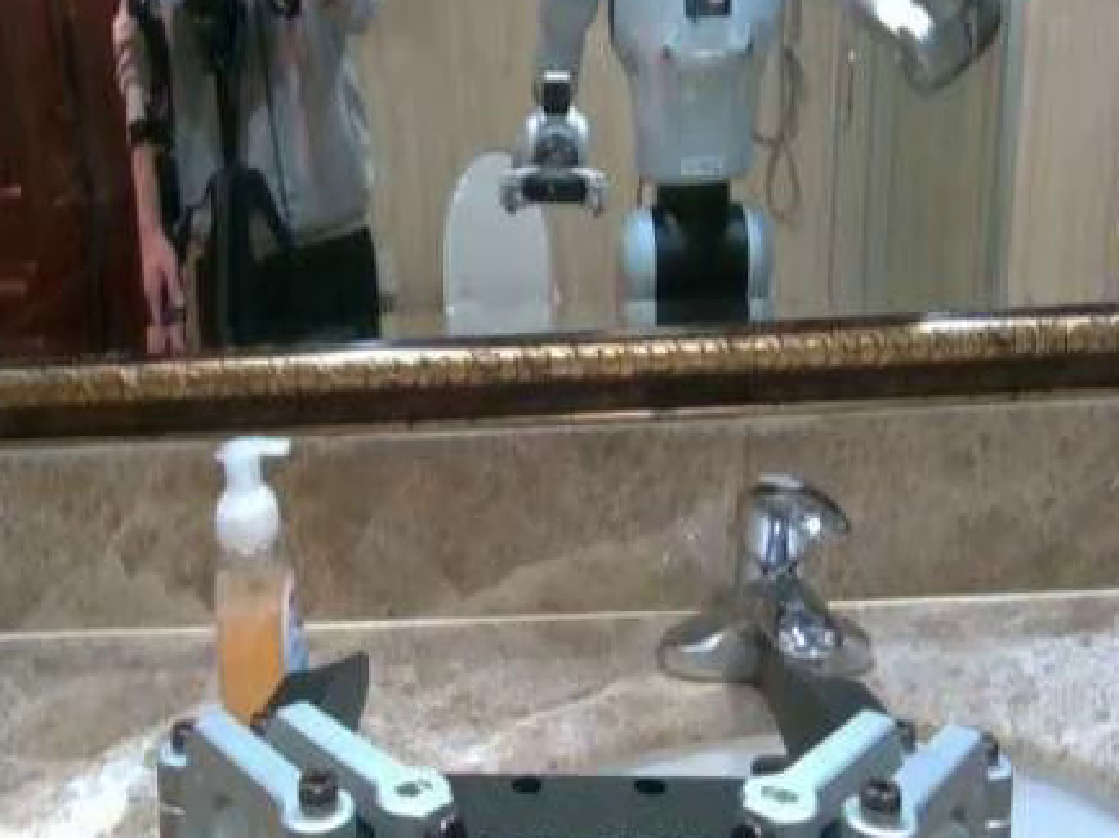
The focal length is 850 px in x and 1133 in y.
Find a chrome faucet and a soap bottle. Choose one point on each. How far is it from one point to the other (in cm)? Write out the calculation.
Chrome faucet: at (769, 614), depth: about 50.3 cm
Soap bottle: at (253, 589), depth: about 49.1 cm
Gap in the image plane: about 30.4 cm
Depth gap = 50.3 - 49.1 = 1.2 cm
Straight-line distance = sqrt(gap in the image plane^2 + depth gap^2) = sqrt(30.4^2 + 1.2^2) = 30.4 cm
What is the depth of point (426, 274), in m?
2.720
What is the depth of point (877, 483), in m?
0.578
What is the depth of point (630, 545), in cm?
59.0
